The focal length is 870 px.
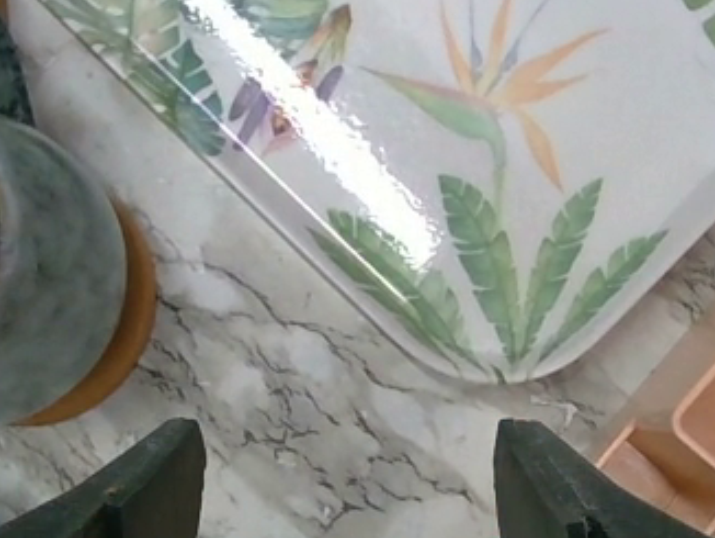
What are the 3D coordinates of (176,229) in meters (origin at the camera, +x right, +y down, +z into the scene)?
(-0.064, -0.014, 0.313)

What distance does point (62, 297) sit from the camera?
242 millimetres

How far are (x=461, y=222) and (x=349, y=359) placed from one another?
0.060 m

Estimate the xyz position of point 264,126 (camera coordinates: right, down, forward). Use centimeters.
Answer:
(-3.3, -5.0, 31.0)

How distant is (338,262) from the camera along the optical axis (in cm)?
30.0

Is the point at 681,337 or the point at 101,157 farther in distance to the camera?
the point at 101,157

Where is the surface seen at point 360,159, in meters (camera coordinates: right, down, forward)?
(0.001, -0.038, 0.303)

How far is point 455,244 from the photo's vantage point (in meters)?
0.295

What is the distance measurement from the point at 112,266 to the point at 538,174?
0.466 feet

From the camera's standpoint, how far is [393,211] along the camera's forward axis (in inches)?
11.77

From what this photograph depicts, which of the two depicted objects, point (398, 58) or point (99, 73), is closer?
point (398, 58)

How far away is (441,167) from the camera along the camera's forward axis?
0.299 m

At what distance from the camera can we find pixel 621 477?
0.265 meters

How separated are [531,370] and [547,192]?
0.063m

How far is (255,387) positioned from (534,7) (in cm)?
16.3

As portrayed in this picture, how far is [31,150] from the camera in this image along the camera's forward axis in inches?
9.60

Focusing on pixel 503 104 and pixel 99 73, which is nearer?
pixel 503 104

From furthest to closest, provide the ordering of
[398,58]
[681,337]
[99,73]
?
1. [99,73]
2. [398,58]
3. [681,337]

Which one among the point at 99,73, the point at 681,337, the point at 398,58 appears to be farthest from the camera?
the point at 99,73

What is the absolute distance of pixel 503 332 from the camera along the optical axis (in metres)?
0.288

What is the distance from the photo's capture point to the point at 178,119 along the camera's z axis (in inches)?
12.23

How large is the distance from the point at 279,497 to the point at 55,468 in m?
0.081

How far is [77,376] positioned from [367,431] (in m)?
0.095
